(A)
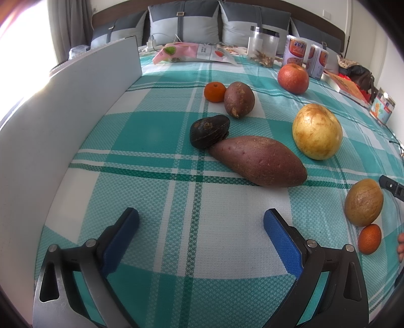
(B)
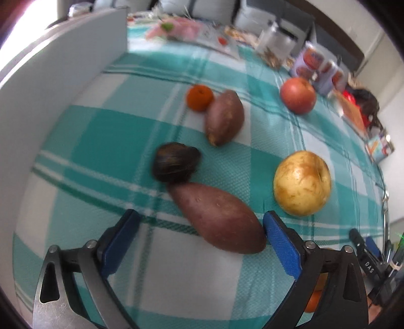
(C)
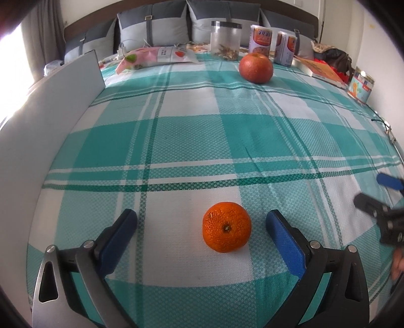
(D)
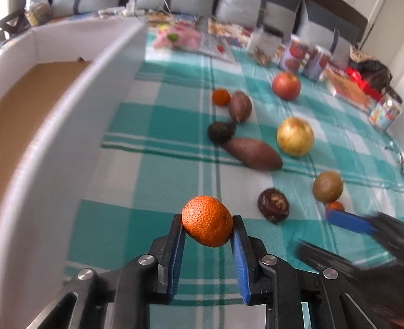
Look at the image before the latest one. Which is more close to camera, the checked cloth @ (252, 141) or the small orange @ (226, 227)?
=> the small orange
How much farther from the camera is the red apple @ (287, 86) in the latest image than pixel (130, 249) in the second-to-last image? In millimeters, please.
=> 299 mm
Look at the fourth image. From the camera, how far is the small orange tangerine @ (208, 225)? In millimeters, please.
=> 104 mm
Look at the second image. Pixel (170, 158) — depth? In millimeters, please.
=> 111 mm
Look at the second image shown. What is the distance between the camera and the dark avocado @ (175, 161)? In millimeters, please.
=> 111 mm
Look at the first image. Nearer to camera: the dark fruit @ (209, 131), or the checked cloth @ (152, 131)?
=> the dark fruit
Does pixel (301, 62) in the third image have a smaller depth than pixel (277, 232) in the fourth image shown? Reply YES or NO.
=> NO
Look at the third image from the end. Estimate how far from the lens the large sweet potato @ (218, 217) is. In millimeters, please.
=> 94 mm
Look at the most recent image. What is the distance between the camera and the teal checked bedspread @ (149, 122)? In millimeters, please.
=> 291 mm
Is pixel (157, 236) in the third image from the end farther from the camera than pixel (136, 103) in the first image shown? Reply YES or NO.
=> NO
